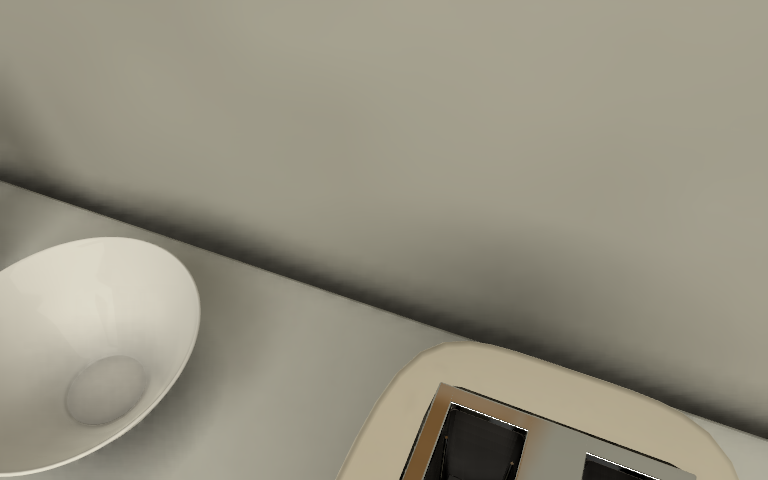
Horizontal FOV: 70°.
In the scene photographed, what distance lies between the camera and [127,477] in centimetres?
40.5

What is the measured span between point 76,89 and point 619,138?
0.444 metres

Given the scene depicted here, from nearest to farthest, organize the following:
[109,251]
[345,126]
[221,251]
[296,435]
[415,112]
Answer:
[415,112]
[345,126]
[296,435]
[109,251]
[221,251]

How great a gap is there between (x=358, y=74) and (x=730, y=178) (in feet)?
0.731

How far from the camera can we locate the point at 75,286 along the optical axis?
17.83 inches

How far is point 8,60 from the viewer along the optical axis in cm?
49.5

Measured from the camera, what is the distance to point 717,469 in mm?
214

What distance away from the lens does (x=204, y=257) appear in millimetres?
545

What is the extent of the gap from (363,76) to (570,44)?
0.419 ft

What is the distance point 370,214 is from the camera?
1.461 ft

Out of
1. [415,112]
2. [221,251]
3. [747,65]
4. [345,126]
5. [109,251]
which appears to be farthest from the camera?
[221,251]

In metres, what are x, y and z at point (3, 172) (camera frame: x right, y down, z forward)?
(-0.457, -0.081, 0.665)

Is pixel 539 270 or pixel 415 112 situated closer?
pixel 415 112

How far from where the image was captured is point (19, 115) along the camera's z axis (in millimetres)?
556

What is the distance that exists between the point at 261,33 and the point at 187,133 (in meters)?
0.144

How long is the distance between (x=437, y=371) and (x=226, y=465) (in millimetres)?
241

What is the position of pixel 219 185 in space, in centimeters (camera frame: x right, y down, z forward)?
(-14.9, -4.9, 50.2)

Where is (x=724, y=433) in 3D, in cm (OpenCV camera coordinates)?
(25.5, 14.5, 41.4)

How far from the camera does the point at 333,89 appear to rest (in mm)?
369

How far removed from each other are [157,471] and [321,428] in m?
0.123

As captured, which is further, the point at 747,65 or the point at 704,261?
the point at 704,261

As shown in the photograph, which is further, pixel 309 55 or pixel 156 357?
pixel 156 357

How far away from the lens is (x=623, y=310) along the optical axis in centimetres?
40.7
